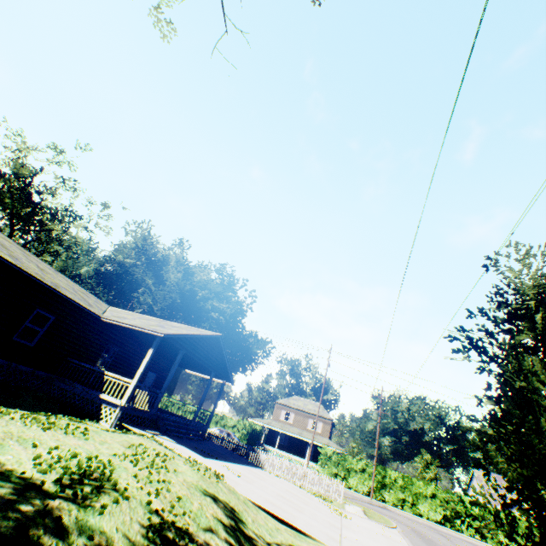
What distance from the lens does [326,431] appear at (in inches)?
1816

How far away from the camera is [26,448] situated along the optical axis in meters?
5.52

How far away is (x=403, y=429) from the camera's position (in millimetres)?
75125

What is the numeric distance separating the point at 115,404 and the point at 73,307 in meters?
5.90

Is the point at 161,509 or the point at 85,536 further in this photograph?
the point at 161,509

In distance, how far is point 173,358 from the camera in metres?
20.8

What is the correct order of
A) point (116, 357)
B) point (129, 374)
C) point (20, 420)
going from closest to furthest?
point (20, 420)
point (116, 357)
point (129, 374)

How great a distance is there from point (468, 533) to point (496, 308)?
38.9m

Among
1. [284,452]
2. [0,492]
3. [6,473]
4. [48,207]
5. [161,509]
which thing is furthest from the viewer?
[284,452]

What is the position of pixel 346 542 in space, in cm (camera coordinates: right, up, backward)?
(276, -1007, -1021)

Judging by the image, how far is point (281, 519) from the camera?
9.94 metres

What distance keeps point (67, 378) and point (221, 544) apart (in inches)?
548

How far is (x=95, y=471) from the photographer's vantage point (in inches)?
222

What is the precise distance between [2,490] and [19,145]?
131 feet

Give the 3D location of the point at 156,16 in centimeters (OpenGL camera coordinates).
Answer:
(-374, 822, -876)

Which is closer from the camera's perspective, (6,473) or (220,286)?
(6,473)

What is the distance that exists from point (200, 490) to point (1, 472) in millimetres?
4639

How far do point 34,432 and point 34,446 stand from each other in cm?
104

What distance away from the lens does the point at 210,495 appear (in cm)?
745

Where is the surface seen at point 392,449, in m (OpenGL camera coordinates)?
(31.01, -45.90, -71.12)

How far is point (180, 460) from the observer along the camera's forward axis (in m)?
9.27

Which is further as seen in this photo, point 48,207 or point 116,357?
point 48,207

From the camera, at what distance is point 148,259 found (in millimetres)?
69125
